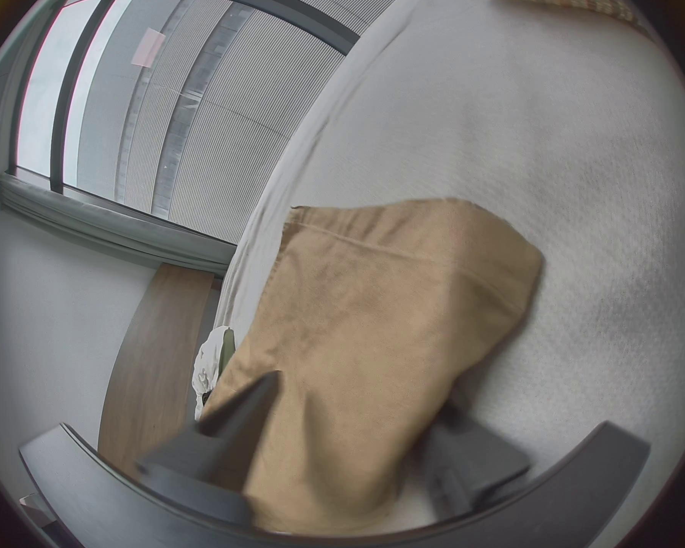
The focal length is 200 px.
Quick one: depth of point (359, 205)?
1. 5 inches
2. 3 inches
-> 1
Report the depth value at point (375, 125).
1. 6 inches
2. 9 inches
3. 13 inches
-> 1
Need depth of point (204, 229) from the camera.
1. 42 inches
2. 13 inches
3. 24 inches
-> 1
